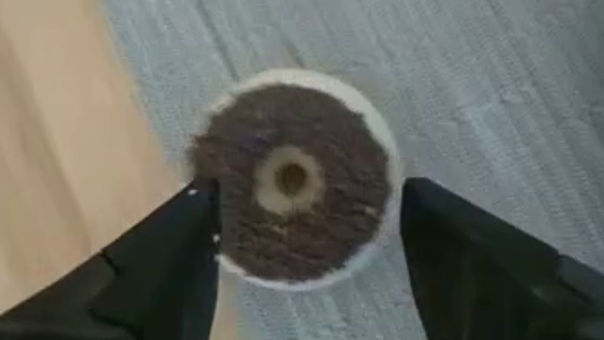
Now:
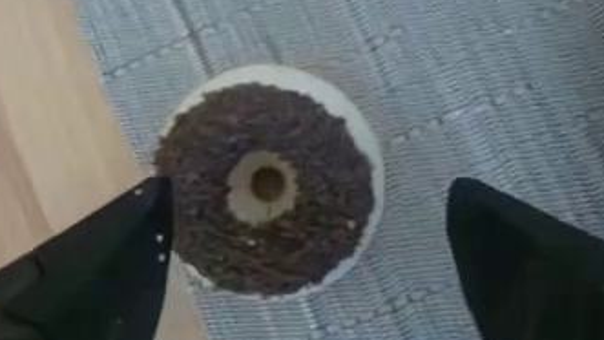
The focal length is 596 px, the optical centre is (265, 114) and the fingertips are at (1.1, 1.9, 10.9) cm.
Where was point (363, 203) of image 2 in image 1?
[381, 191]
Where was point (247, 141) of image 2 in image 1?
[273, 136]
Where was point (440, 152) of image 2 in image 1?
[454, 145]
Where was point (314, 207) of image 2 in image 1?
[336, 195]
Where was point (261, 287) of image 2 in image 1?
[288, 272]
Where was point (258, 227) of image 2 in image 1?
[283, 216]
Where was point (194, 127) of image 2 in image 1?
[224, 125]
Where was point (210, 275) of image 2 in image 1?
[241, 263]
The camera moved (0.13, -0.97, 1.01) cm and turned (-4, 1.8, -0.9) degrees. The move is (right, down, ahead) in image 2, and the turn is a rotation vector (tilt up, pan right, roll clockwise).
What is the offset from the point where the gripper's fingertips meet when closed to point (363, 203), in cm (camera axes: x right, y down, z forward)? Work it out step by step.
Same point in image 1: (381, 191)
Lens distortion: small
With the camera's turn undone = (381, 191) rotated by (4, -1.8, 0.9) degrees = (360, 150)
Disparity in y = 150 − 203 = -53 px
Pixels from centre = 150 − 114 = 36 px
Depth = (focal length × move down − pixels from centre × move ahead) / disparity = (596 × (-0.97) − 36 × 1.01) / (-53) = (-578.12 − 36.36) / (-53) = -614.48 / (-53) = 11.6 cm
Right of the camera = (x − centre x) × depth / focal length = (363 − 265) × 11.6 / 596 = 1.9 cm
Down from the camera = (y − centre y) × depth / focal length = (203 − 114) × 11.6 / 596 = 1.7 cm
Offset = (right, down, depth) − fingertips = (1.9, 1.7, 11.6) − (1.1, 1.9, 10.9) = (0.8, -0.2, 0.7) cm
Between the fingers? maybe
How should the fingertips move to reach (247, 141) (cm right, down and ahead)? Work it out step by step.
Same point in image 1: (273, 136)
Lens distortion: small
With the camera's turn undone = (273, 136) rotated by (4, -1.8, 0.9) degrees = (254, 94)
Disparity in y = 94 − 141 = -47 px
Pixels from centre = 94 − 114 = -20 px
Depth = (focal length × move down − pixels from centre × move ahead) / disparity = (596 × (-0.97) − (-20) × 1.01) / (-47) = (-578.12 − (-20.2)) / (-47) = -557.92 / (-47) = 11.9 cm
Right of the camera = (x − centre x) × depth / focal length = (247 − 265) × 11.9 / 596 = -0.4 cm
Down from the camera = (y − centre y) × depth / focal length = (141 − 114) × 11.9 / 596 = 0.5 cm
Offset = (right, down, depth) − fingertips = (-0.4, 0.5, 11.9) − (1.1, 1.9, 10.9) = (-1.5, -1.4, 1.0) cm
Between the fingers? maybe
